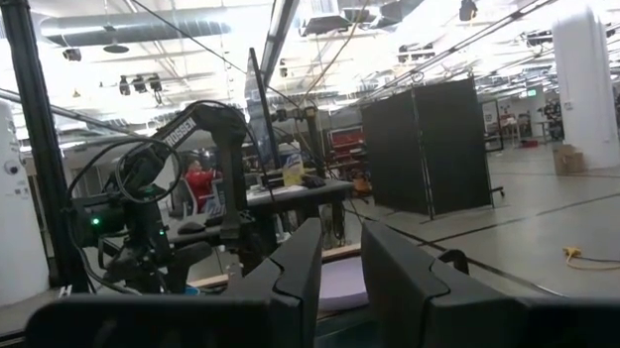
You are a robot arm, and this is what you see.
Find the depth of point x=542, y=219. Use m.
3.370 m
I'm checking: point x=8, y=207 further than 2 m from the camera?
Yes
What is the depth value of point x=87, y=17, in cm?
313.5 cm
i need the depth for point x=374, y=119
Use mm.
4723 mm
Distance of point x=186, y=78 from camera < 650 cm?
Yes
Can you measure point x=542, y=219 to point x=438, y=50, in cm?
284.2 cm
